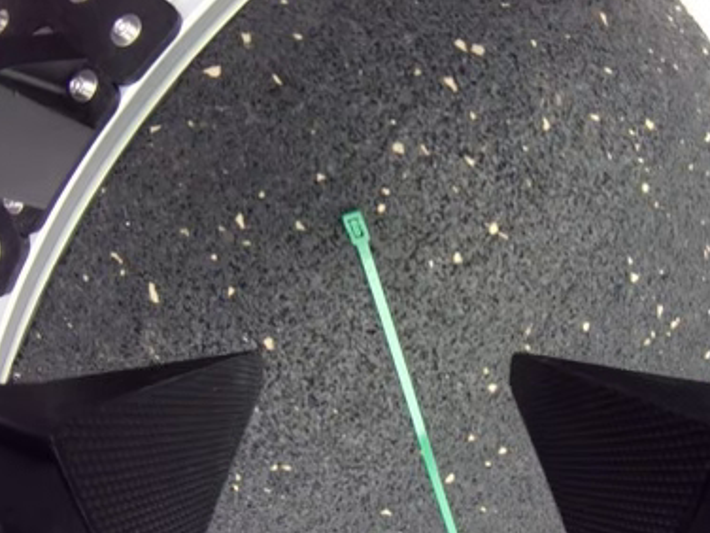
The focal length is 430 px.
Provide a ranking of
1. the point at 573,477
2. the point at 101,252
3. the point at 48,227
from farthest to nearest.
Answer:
the point at 101,252 → the point at 48,227 → the point at 573,477

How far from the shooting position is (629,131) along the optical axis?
185mm

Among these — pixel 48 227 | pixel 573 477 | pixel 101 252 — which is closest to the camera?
pixel 573 477

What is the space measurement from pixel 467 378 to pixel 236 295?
0.117m

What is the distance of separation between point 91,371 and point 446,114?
0.221m

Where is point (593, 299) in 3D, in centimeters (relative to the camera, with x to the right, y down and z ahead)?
(12.4, 1.8, 19.9)

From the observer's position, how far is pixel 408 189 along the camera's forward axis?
0.610 feet

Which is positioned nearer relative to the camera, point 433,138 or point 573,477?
point 573,477

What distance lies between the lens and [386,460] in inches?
8.21

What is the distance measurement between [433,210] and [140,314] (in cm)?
14.8

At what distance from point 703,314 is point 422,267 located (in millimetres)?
193

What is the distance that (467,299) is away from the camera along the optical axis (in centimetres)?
19.6

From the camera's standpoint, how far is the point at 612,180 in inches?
7.44

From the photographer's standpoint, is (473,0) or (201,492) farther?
(473,0)

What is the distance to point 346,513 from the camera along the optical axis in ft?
0.703

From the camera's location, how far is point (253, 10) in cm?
16.9

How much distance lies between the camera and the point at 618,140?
0.185 m

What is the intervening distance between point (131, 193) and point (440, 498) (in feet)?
0.743

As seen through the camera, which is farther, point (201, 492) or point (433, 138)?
point (433, 138)

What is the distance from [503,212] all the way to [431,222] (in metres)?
0.035

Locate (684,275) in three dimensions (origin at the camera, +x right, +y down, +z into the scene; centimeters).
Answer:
(19.4, 0.7, 20.0)

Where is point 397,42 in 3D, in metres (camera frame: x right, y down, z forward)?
(0.018, -0.101, 0.174)

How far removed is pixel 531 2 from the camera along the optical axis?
0.565 ft
